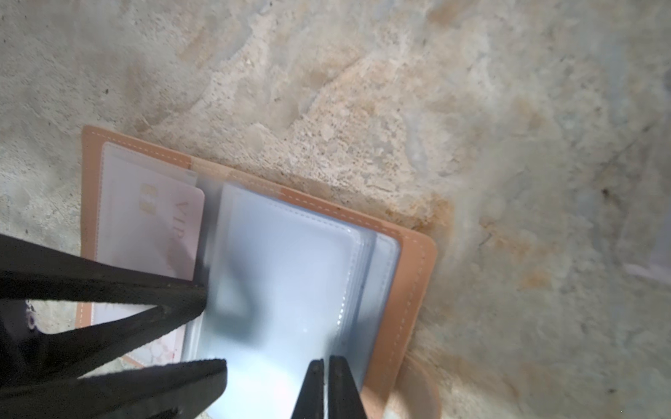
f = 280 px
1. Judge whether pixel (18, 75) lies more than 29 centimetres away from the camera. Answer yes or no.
no
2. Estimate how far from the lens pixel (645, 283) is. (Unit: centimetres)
8.0 centimetres
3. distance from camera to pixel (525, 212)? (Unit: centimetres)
8.7 centimetres
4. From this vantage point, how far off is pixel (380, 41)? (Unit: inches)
3.8 inches
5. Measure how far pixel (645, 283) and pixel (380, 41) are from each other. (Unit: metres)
0.101 metres
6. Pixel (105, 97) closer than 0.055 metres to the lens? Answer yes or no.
no
